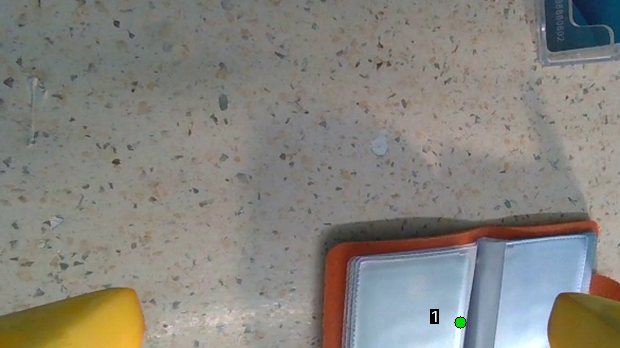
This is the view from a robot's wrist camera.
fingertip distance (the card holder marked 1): 109 millimetres.
